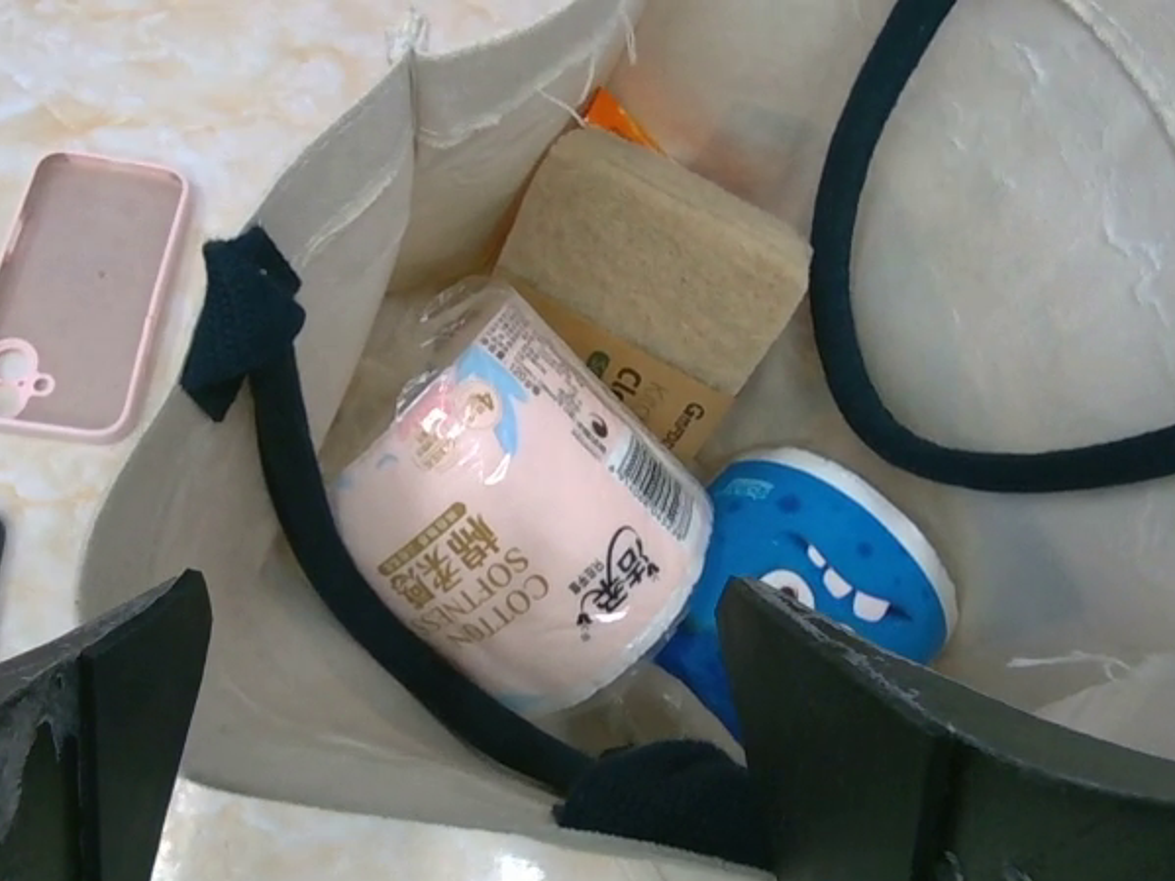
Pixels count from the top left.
Can you tell whether the pink tissue pack is broader than 26 cm? (yes/no)
no

What's the z-distance of the pink tissue pack from the camera?
25.3 cm

Depth reading at the pink case?
39.6 cm

